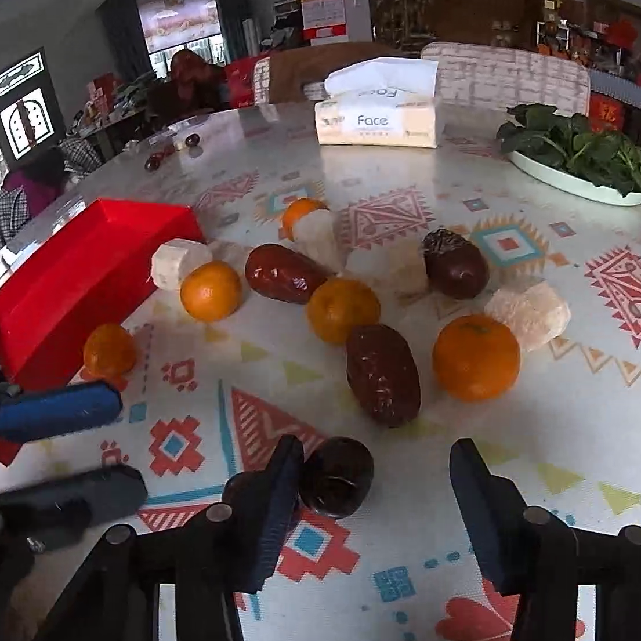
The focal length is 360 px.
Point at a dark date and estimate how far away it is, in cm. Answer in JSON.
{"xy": [335, 478], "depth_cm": 10.4}
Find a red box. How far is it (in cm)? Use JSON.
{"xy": [90, 278], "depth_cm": 24.8}
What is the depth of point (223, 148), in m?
0.44
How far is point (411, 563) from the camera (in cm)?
11.0
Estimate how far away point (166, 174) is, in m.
0.41
